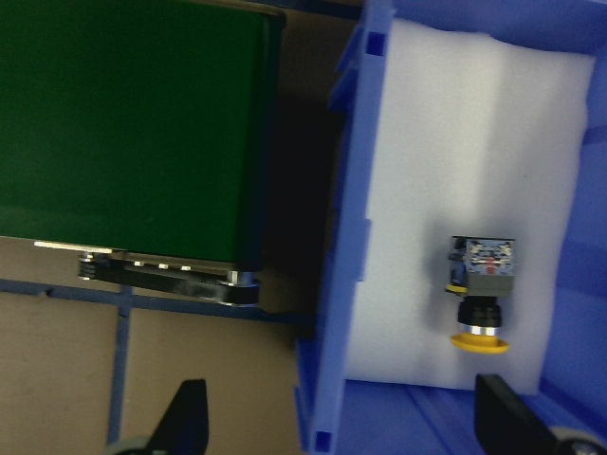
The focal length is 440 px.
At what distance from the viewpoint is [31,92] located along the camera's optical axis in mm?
258

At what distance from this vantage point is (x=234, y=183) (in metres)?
0.268

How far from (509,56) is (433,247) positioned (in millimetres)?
147

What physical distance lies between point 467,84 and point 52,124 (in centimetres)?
27.3

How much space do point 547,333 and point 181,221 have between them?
0.911 ft

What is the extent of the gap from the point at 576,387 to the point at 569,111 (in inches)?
7.67

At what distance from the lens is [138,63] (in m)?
0.260

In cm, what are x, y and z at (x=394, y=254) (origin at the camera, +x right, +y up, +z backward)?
(6.4, -2.0, -32.0)

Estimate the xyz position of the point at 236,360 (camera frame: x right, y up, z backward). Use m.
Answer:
(-0.055, -0.106, -0.352)

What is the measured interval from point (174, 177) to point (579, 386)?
299mm

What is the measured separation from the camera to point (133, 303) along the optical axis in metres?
0.342

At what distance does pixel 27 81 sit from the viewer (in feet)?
0.844

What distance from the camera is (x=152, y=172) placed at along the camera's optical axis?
26.5 centimetres

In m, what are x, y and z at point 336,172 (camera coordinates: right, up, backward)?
(0.024, 0.043, -0.342)

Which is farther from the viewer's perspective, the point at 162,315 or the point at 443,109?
the point at 162,315

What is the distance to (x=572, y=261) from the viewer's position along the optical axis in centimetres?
31.7

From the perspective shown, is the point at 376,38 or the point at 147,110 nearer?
the point at 376,38

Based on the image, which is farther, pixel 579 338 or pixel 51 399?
pixel 51 399

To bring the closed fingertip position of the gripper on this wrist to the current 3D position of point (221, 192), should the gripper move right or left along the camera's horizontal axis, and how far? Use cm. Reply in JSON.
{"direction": "left", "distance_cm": 6.3}

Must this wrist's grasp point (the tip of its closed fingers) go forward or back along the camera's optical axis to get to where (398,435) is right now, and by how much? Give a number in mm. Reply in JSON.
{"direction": "forward", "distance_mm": 107}

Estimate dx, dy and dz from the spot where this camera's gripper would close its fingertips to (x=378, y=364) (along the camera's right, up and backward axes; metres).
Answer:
(0.042, -0.043, -0.165)

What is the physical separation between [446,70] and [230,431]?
12.69 inches

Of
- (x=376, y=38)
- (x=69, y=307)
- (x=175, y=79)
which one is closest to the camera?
(x=376, y=38)

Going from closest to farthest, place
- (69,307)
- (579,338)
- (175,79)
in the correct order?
(175,79) → (579,338) → (69,307)

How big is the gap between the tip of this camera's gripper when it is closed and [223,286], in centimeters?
13.1

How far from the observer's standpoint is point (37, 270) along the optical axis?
335mm

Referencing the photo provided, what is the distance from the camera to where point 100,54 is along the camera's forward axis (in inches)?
10.18
